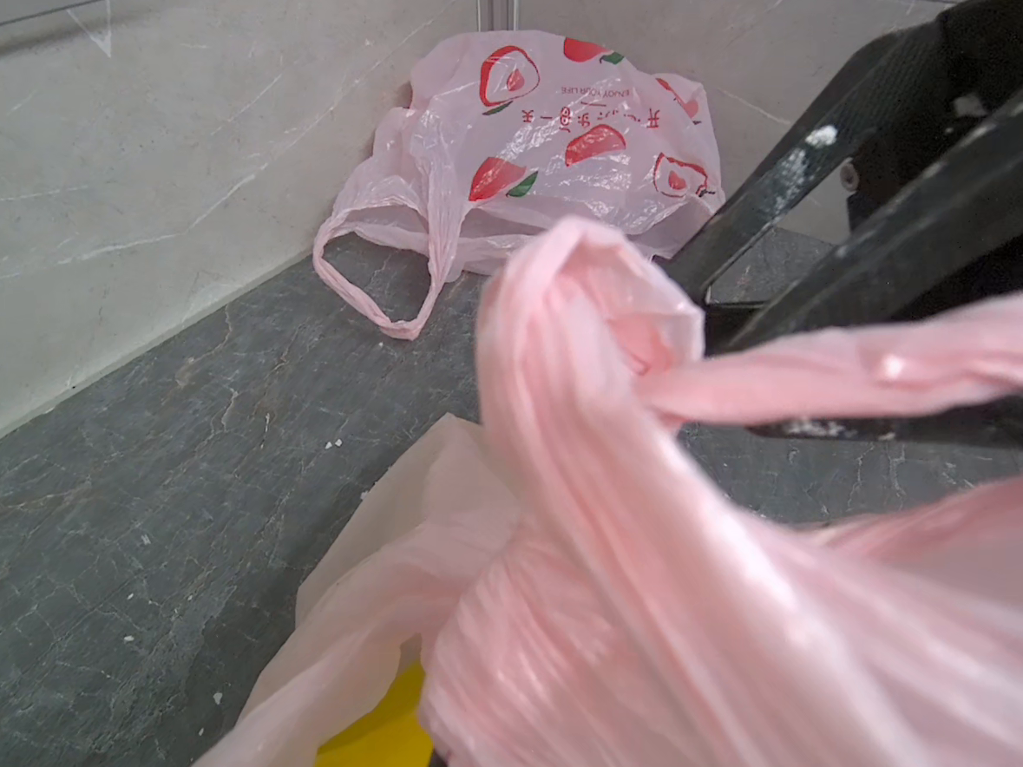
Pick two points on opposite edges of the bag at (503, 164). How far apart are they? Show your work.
Actual span ≈ 38.6 cm
Opposite edges: (325, 222), (706, 99)
Span in pixels = √((706 − 325)² + (222 − 99)²) = 400 px
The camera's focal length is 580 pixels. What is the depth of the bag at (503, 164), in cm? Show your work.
Depth = focal length × actual span / span in pixels = 580 × 38.6 / 400 = 56.0 cm
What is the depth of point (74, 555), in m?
0.371
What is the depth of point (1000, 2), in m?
0.100
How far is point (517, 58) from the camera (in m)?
0.578
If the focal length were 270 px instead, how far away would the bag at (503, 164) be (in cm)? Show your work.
Depth = focal length × actual span / span in pixels = 270 × 38.6 / 400 = 26.1 cm
